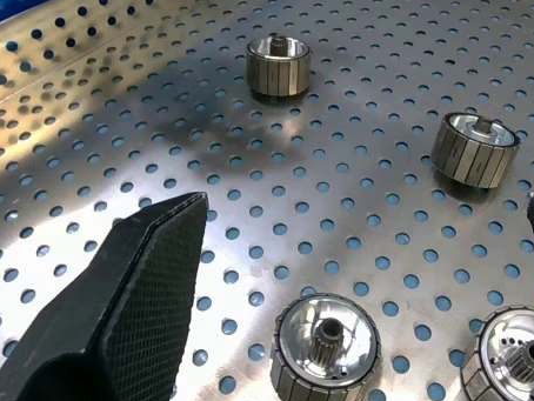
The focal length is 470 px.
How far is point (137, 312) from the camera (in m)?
0.066
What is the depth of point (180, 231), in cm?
8.6
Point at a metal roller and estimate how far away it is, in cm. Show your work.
Location: (474, 153)
Edge pixels: (436, 137), (511, 162)
Apparent span = sqrt((511 - 436)^2 + (162 - 137)^2) = 79 px
Actual span: about 3.5 cm
Distance from the camera = focal length * actual span / apparent span = 470 * 3.5 / 79 = 20.8 cm
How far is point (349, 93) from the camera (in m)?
0.275
